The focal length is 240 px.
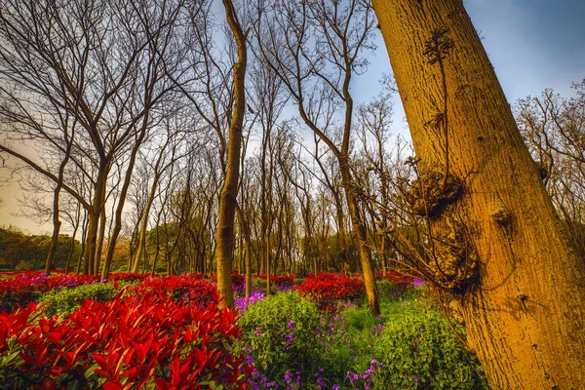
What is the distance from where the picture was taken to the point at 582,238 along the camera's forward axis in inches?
504

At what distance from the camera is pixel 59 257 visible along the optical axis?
29969 millimetres

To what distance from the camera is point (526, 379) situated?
868 mm

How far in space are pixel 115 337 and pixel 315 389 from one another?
254 cm

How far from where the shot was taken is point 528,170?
39.8 inches

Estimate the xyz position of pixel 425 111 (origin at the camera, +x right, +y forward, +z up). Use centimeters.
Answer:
(68, 120, 42)

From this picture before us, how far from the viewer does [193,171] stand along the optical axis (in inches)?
613

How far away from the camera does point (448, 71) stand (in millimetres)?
1166

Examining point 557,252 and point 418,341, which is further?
point 418,341

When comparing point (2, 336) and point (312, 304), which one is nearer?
point (2, 336)

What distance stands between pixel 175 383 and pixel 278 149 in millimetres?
12055

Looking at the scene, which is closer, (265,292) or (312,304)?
(312,304)

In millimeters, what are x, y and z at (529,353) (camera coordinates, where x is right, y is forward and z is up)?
(862, 857, -576)

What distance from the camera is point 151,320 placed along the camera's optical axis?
2.02 m

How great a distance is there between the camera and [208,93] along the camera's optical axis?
730 cm

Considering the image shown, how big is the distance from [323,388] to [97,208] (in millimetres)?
8808

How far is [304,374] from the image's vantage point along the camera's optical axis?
3.26 m

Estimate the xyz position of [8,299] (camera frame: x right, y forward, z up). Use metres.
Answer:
(-6.53, 5.42, -2.41)

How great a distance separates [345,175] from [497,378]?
211 inches

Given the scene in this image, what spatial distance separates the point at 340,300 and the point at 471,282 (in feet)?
25.4

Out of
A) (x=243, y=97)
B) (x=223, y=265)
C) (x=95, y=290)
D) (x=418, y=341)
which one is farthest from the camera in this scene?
(x=95, y=290)

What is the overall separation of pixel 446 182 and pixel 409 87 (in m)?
0.57

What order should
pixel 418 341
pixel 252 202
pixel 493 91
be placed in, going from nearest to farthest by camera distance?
pixel 493 91 → pixel 418 341 → pixel 252 202
